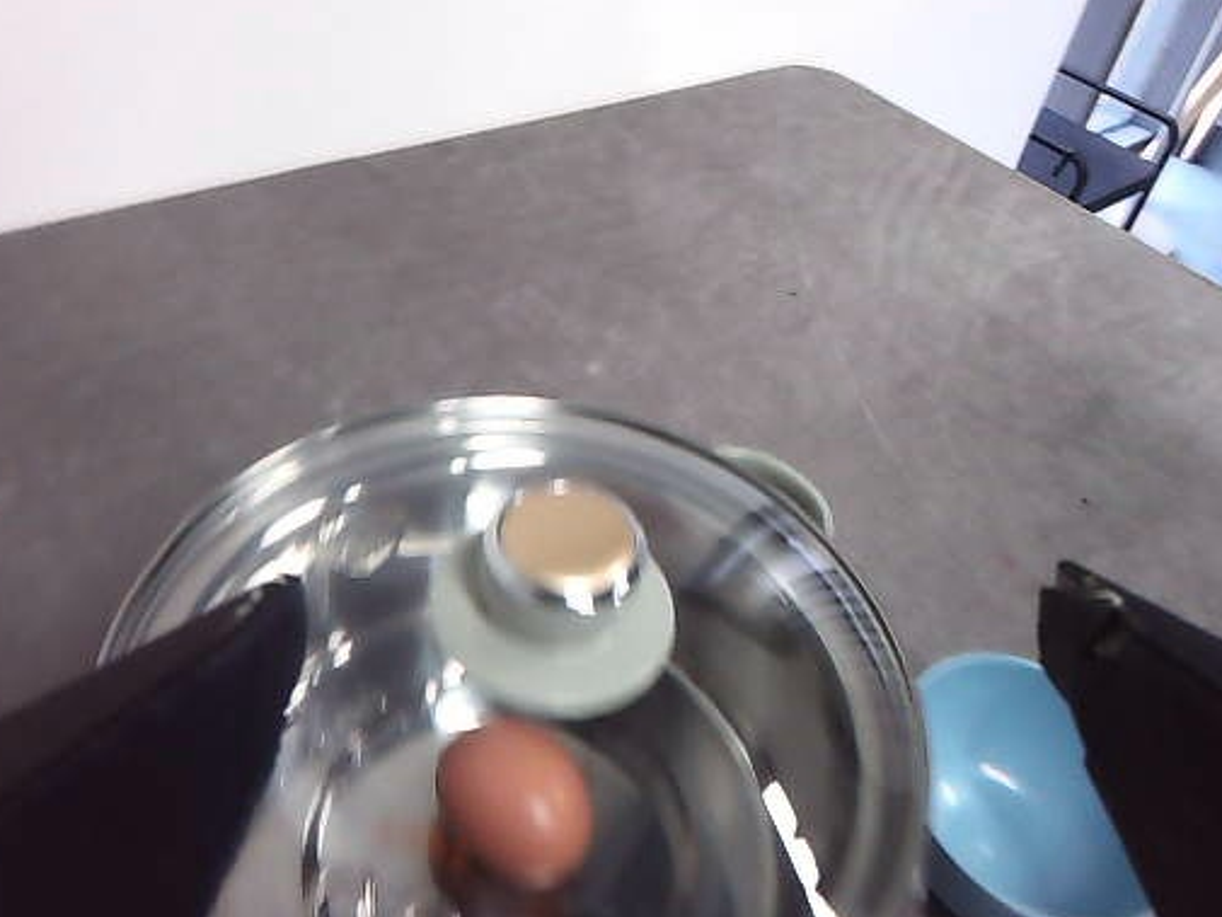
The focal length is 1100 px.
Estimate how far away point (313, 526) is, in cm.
37.0
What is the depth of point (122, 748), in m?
0.07
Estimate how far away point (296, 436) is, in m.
0.58
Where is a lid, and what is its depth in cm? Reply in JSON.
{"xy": [550, 562], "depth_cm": 29.8}
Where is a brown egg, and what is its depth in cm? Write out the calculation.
Pixel: (511, 792)
Endpoints: (477, 728), (555, 884)
Size in pixels = sqrt((555 - 477)^2 + (884 - 728)^2) = 174 px
Physical size: about 5.6 cm
Distance from the camera = focal length * physical size / size in pixels = 1100 * 5.6 / 174 = 35.4 cm
